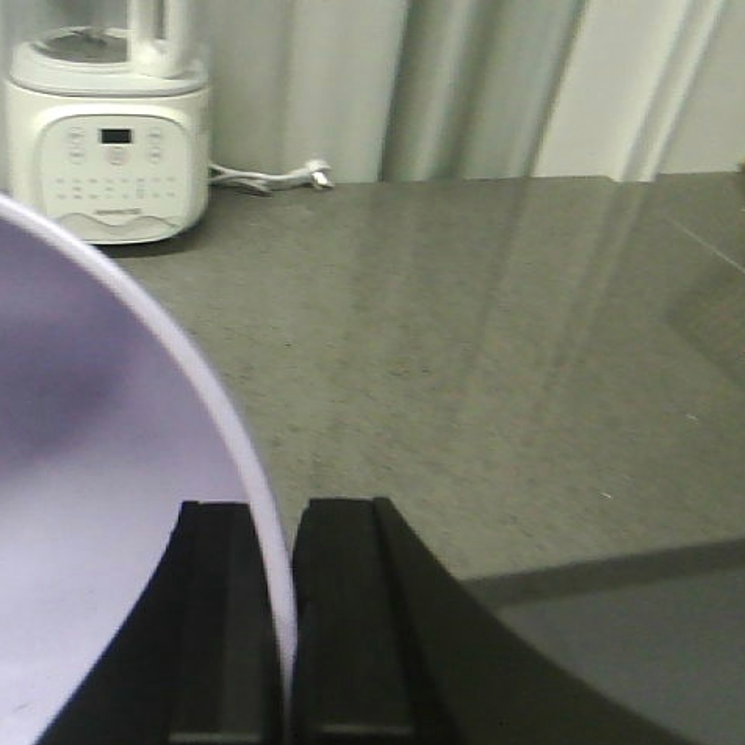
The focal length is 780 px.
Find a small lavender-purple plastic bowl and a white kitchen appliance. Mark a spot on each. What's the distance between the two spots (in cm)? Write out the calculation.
Small lavender-purple plastic bowl: pixel (5, 421), depth ≈ 15.4 cm
White kitchen appliance: pixel (105, 100), depth ≈ 71.0 cm
Difference across the image ≈ 26.3 cm
Depth difference = 71.0 - 15.4 = 55.6 cm
Total distance = √(difference across the image² + depth difference²) = √(26.3² + 55.6²) = 61.5 cm
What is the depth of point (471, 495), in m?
0.57
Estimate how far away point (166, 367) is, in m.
0.14
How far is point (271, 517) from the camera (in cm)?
9.9
